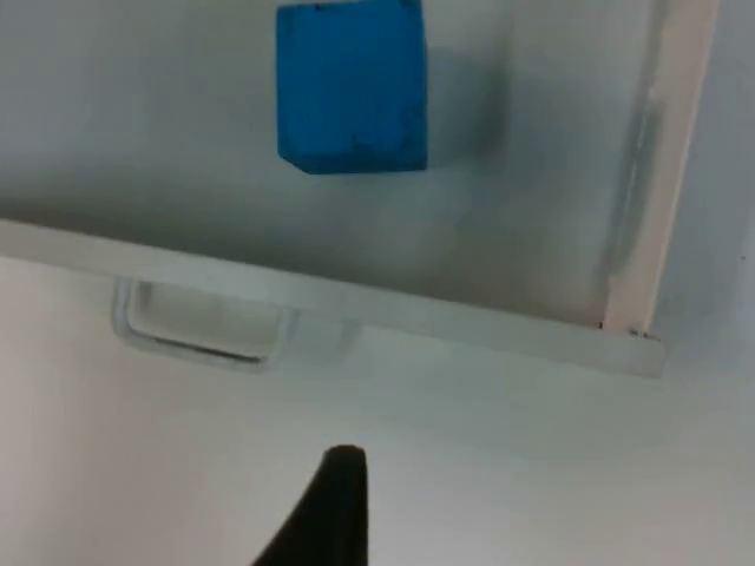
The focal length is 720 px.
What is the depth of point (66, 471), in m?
0.297
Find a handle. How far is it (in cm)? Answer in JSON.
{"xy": [202, 337], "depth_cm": 29.6}
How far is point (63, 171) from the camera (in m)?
0.305
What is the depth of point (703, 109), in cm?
28.9
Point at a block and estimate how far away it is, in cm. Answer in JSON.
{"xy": [352, 84], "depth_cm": 24.0}
